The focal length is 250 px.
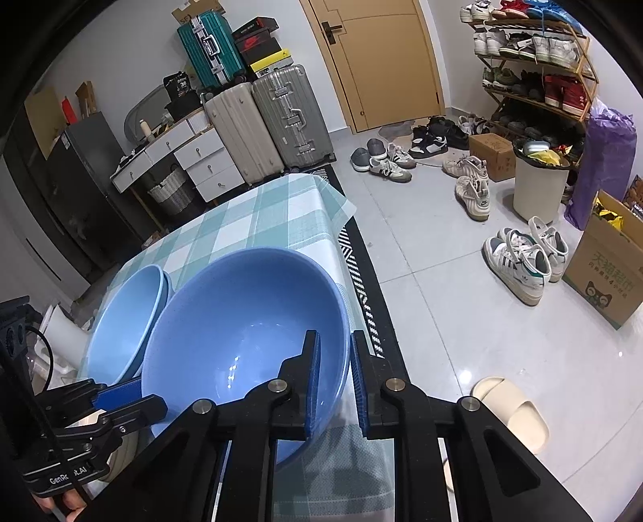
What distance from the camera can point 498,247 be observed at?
0.670m

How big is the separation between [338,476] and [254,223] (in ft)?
1.245

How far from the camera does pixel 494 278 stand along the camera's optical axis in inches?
26.39

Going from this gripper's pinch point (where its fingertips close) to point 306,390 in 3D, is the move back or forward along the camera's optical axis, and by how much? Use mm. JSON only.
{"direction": "back", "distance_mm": 52}

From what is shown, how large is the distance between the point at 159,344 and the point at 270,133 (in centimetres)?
157.2

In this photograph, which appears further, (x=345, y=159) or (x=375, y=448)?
(x=345, y=159)

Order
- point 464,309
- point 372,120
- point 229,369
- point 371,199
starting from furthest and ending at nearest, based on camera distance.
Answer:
point 372,120
point 371,199
point 464,309
point 229,369

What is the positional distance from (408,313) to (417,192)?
64.5cm

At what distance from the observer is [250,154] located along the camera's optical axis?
4.671 ft

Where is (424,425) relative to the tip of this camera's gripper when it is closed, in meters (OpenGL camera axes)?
(0.024, -0.006, 0.073)

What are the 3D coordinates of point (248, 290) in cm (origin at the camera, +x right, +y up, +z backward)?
(-7.1, -1.2, -19.6)

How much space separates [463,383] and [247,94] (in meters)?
1.722

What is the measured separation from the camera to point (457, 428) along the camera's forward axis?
59 millimetres

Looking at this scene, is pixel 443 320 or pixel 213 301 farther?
pixel 443 320

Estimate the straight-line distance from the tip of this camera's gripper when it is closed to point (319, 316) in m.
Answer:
0.040

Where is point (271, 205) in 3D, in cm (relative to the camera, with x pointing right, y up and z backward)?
(-11.3, 12.8, -42.1)

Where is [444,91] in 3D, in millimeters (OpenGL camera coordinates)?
(1021, 1718, -1621)

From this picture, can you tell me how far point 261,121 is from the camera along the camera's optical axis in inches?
49.92

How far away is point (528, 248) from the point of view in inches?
21.16

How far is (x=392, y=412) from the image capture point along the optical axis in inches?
2.63

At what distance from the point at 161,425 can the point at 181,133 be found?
1.755 metres

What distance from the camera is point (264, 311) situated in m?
0.199

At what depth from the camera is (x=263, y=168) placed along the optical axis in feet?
4.968

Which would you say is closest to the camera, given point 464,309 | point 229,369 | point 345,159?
point 229,369

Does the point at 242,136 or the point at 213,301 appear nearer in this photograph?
the point at 213,301

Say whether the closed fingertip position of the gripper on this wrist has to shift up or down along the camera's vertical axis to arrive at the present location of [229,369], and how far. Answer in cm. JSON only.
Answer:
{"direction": "down", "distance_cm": 4.5}

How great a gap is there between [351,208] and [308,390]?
1.658ft
